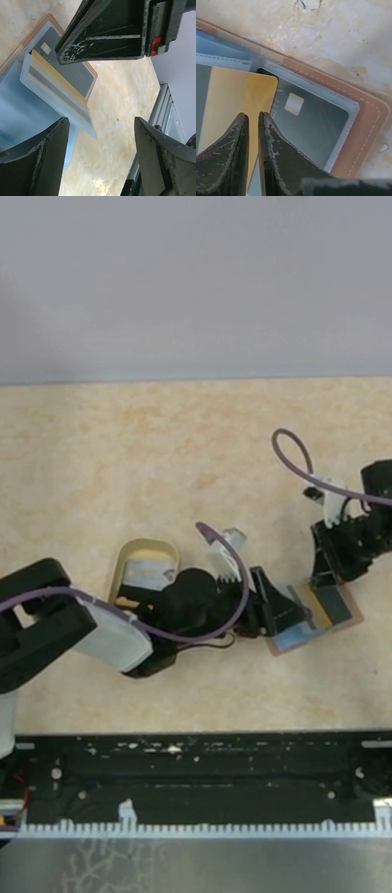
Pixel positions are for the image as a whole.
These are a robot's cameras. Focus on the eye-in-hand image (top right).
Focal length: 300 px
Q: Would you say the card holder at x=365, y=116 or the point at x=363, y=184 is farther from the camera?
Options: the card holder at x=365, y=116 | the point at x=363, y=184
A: the card holder at x=365, y=116
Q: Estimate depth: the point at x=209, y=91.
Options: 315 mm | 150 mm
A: 150 mm
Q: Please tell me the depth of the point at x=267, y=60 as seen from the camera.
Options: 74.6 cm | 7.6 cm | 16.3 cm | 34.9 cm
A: 16.3 cm
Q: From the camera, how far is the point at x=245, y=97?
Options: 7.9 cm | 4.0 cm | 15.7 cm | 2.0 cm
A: 15.7 cm
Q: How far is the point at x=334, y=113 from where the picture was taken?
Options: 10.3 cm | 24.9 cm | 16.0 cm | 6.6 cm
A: 16.0 cm
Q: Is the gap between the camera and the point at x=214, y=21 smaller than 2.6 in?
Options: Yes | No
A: No
